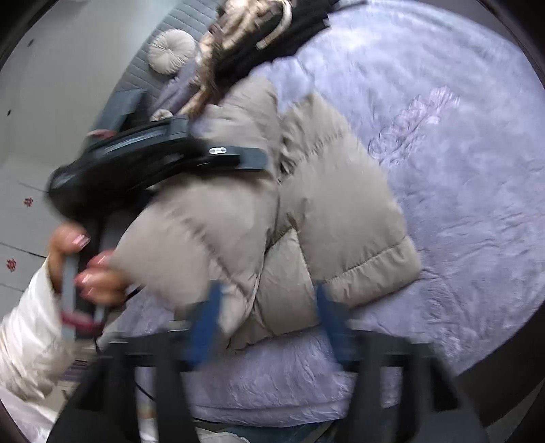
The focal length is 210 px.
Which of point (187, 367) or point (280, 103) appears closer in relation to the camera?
point (187, 367)

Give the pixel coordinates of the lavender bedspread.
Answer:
(460, 170)

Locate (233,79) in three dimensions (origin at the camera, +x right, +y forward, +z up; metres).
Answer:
(-0.095, 0.479, 0.443)

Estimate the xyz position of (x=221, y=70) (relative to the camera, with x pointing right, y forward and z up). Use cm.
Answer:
(-13.2, 46.5, 47.7)

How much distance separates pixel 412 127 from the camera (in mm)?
158

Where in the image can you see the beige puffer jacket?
[307,222]

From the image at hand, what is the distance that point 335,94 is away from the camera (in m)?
0.237

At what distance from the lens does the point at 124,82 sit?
43.49 inches

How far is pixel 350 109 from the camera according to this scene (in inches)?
8.50

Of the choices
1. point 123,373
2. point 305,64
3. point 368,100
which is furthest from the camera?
point 305,64

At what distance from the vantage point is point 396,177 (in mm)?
161

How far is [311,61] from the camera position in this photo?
11.56 inches

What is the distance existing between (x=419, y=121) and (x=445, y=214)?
0.108 m

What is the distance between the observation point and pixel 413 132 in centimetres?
15.6

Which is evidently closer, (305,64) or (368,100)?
(368,100)

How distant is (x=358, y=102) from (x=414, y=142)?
101mm

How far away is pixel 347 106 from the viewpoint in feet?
0.721

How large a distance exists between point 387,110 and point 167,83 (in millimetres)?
1706

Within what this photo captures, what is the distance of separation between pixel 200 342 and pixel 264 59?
0.614m
